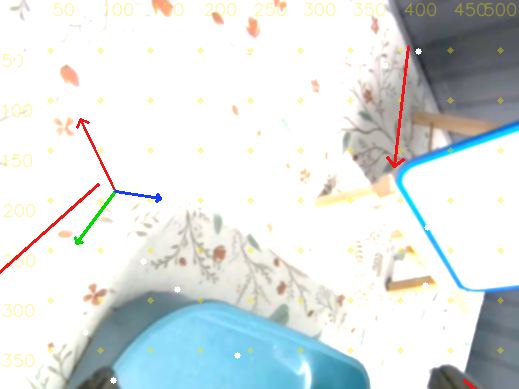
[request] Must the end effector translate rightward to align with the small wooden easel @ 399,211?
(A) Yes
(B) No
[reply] A
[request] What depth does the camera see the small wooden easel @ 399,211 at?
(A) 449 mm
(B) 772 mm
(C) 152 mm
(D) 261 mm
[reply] D
